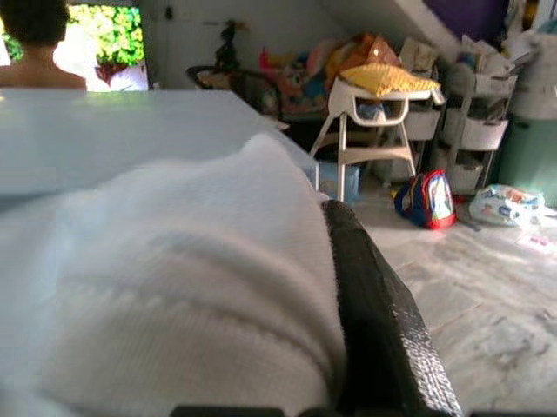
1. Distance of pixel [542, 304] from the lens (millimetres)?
Looks like 1366 millimeters.
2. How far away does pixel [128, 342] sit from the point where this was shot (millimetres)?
Maybe 64 millimeters.
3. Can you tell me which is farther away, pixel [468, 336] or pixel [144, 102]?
Pixel [468, 336] is the farther one.
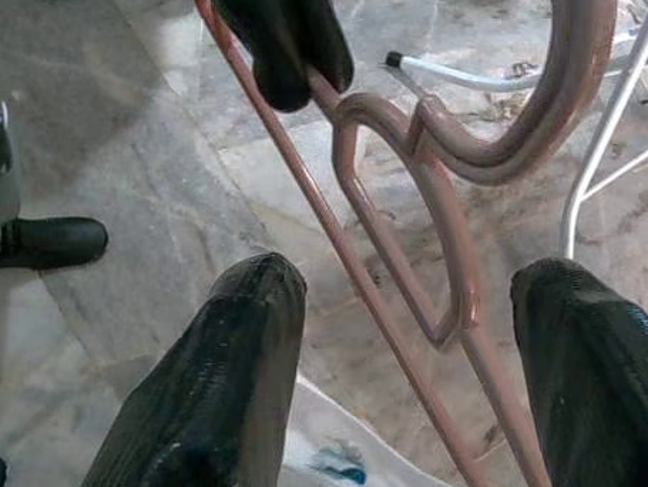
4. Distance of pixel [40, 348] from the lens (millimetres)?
Looks like 784 millimeters.
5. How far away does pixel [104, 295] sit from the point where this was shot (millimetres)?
Maybe 826 millimeters.
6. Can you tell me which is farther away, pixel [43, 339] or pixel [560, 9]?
Pixel [43, 339] is the farther one.
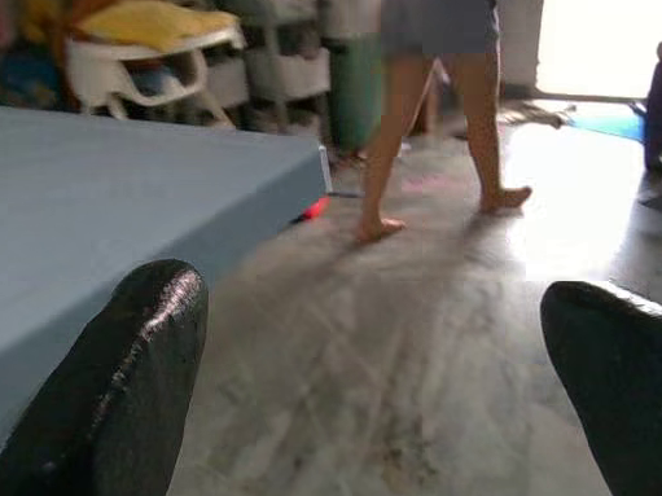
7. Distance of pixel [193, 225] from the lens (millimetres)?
Looks like 337 millimeters.
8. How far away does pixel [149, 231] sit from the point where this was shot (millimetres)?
Maybe 326 millimeters.
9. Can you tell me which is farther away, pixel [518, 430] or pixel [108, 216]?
Pixel [518, 430] is the farther one.
